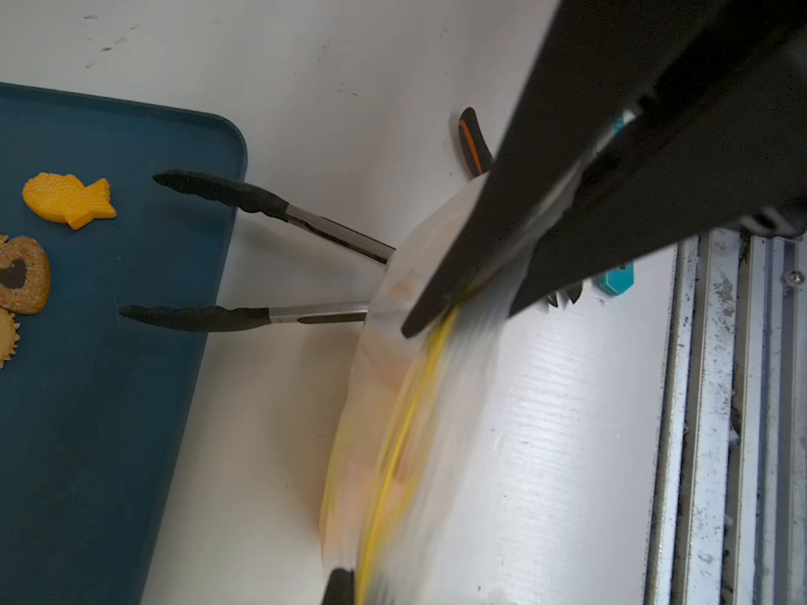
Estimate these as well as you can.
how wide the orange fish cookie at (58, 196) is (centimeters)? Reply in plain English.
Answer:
The orange fish cookie at (58, 196) is roughly 3.5cm across.
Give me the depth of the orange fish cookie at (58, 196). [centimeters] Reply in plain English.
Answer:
Seen from the camera, the orange fish cookie at (58, 196) lies at a depth of 29.0cm.
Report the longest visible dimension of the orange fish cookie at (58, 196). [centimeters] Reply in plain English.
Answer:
A ruler laid along the orange fish cookie at (58, 196) would read about 6.0cm.
